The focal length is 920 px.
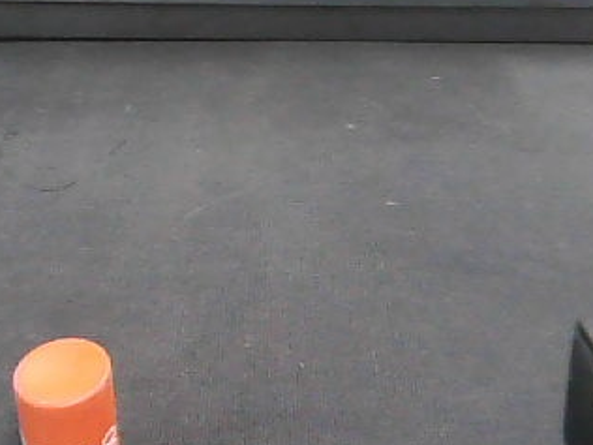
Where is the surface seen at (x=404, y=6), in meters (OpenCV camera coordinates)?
(0.107, -0.212, 0.906)

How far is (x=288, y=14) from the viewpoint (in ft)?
2.976

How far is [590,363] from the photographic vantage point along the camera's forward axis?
0.336 ft

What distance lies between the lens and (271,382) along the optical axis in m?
0.550

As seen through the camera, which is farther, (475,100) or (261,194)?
(475,100)

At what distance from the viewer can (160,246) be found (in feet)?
2.134

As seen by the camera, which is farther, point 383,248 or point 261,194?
point 261,194

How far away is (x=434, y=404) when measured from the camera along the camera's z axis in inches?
21.29

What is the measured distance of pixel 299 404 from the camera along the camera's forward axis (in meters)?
0.537

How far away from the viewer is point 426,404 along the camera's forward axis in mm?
541

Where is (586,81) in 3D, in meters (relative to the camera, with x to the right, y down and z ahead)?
(0.266, -0.130, 0.866)

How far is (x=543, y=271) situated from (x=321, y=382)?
0.185 metres

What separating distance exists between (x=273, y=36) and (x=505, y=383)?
480 mm

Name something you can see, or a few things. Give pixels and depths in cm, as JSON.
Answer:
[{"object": "orange cylinder", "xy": [66, 429], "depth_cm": 43.0}]

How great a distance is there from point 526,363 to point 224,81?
407 millimetres

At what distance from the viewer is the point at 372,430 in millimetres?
523

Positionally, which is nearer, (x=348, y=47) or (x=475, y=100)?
(x=475, y=100)

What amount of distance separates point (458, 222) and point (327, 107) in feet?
0.620
